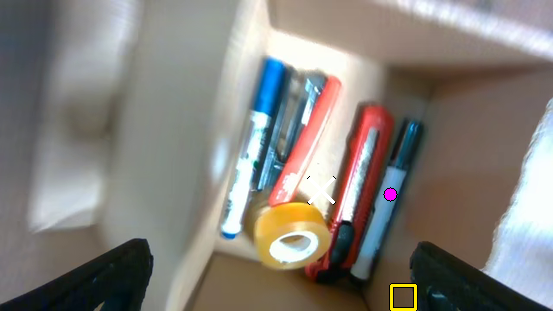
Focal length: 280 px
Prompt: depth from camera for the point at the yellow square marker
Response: around 18.9 centimetres

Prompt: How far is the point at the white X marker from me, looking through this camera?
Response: around 22.1 centimetres

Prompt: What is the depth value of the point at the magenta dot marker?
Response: around 21.2 centimetres

